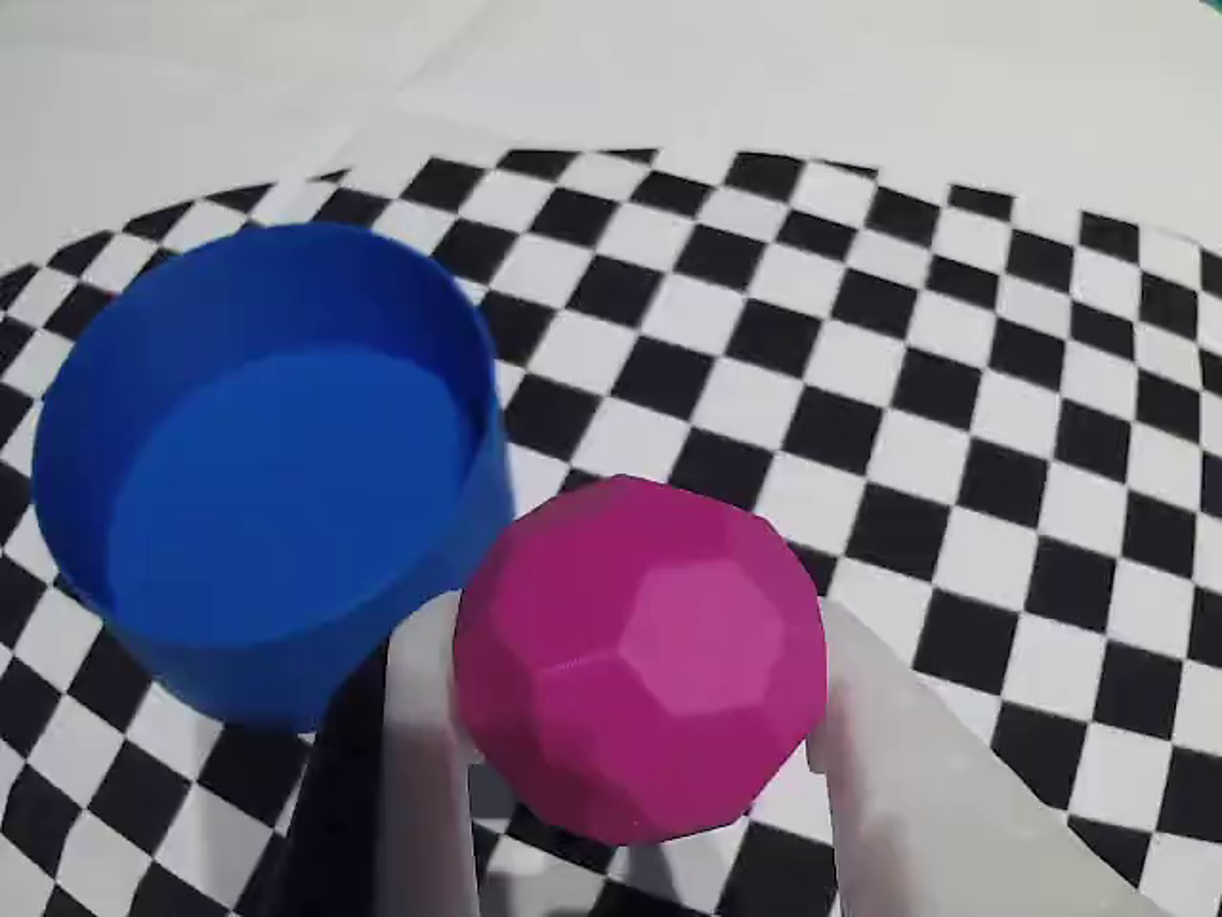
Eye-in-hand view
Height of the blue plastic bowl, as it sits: 40 millimetres.
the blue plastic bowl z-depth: 225 millimetres.
